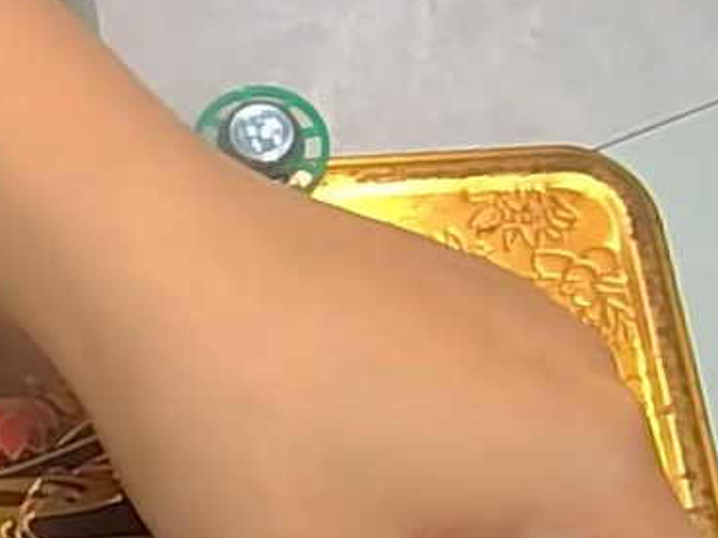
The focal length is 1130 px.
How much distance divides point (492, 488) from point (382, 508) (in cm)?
1.5

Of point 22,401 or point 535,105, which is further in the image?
point 535,105

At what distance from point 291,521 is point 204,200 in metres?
0.046

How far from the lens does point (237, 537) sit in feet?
0.498

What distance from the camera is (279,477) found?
0.490ft

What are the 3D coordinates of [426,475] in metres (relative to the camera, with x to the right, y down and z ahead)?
(0.009, 0.027, 0.152)

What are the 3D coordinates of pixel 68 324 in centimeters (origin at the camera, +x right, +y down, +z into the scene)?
(-4.0, 0.8, 15.3)

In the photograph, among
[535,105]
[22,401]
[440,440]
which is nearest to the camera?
[440,440]

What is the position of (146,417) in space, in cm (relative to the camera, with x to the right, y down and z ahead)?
(-2.9, 2.0, 15.1)

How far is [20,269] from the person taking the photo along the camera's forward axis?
0.154 metres

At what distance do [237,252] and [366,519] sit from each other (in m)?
0.040

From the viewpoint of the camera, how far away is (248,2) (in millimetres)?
261

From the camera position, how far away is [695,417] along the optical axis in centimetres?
22.7

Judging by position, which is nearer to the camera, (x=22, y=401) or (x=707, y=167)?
(x=22, y=401)

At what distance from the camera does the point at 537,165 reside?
0.791ft

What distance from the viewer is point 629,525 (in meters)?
0.160

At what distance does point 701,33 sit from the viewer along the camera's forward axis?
0.272 m

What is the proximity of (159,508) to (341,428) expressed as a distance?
0.095 feet

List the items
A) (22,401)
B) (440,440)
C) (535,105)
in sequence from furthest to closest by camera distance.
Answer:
1. (535,105)
2. (22,401)
3. (440,440)

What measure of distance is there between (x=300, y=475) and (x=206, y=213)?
0.128ft

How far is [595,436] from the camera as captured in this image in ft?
0.521

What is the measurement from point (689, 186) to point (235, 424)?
5.76 inches

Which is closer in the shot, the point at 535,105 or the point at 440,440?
the point at 440,440
